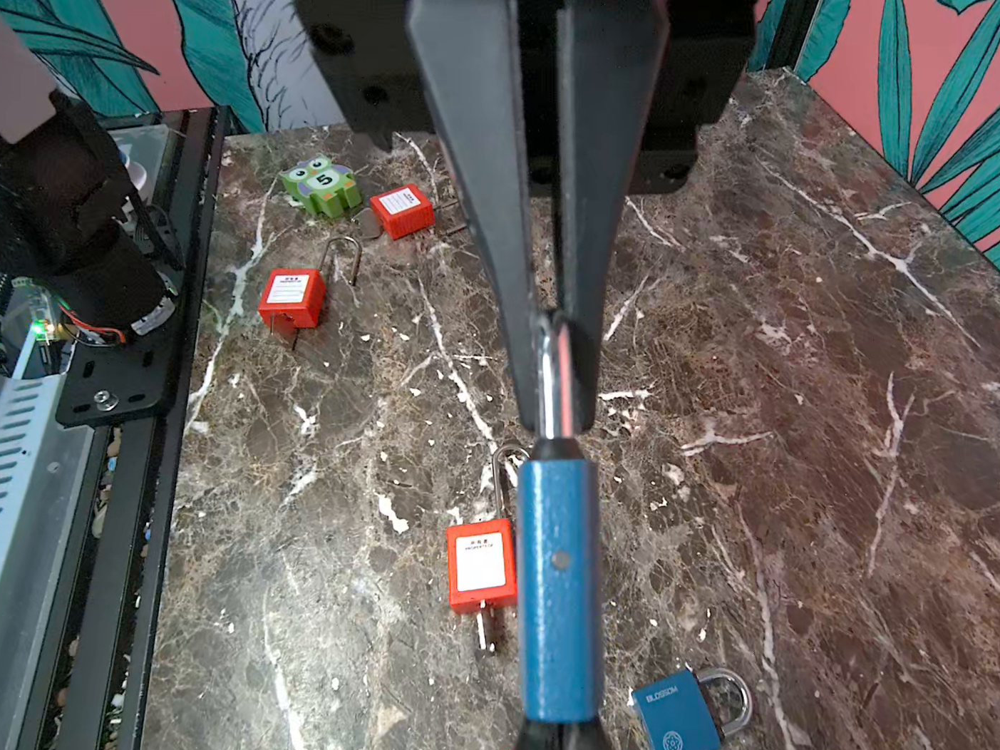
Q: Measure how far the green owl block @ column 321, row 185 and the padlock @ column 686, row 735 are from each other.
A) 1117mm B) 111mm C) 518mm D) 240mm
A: C)
